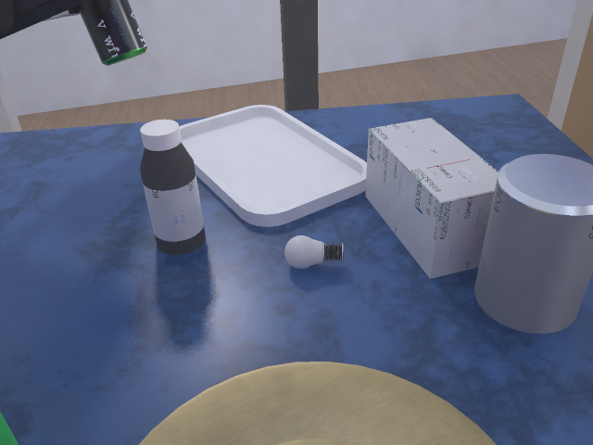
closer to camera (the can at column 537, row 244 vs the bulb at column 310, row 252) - The can.
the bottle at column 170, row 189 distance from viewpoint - 17.5 in.
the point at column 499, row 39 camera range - 144.5 in.
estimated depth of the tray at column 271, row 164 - 23.7 in.
